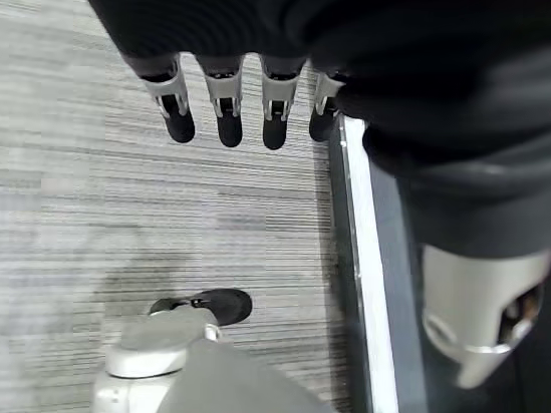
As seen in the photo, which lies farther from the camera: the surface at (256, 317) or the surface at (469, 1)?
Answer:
The surface at (256, 317) lies farther out.
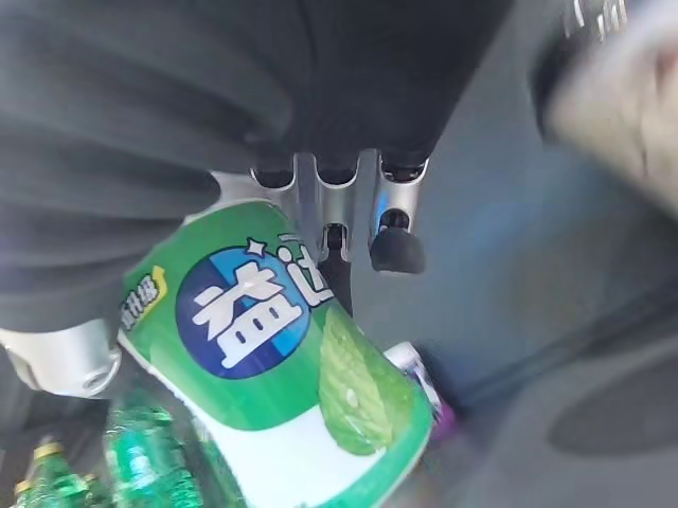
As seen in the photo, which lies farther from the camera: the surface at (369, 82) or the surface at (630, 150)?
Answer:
The surface at (630, 150) lies farther out.
